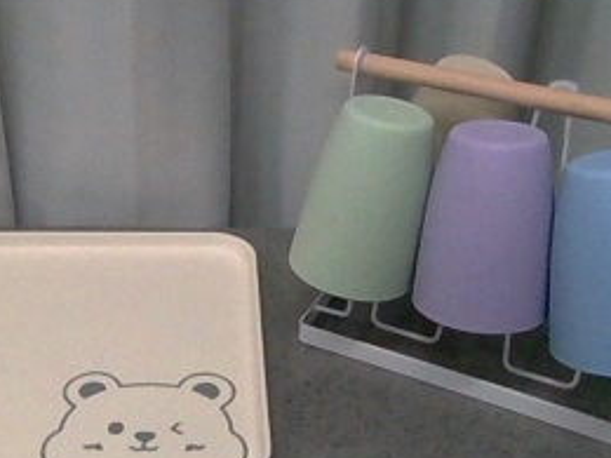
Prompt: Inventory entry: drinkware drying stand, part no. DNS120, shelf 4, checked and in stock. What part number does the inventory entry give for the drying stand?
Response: The part number given is DNS120.

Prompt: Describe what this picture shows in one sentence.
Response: Pastel-coloured cups hang upside down on a rack with a wooden bar, next to a cream tray with a cartoon face, on a dark surface in front of a grey curtain.

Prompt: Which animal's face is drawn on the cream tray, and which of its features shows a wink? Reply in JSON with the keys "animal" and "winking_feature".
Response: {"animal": "bear", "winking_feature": "eye on the right side of the picture"}

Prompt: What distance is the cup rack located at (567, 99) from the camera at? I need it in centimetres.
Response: about 55.5 cm

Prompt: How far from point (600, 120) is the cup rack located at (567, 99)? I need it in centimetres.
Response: about 2.2 cm

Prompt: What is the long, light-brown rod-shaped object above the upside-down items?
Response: It is the wooden bar of the rack, probably its handle.

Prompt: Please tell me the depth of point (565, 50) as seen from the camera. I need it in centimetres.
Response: about 75.4 cm

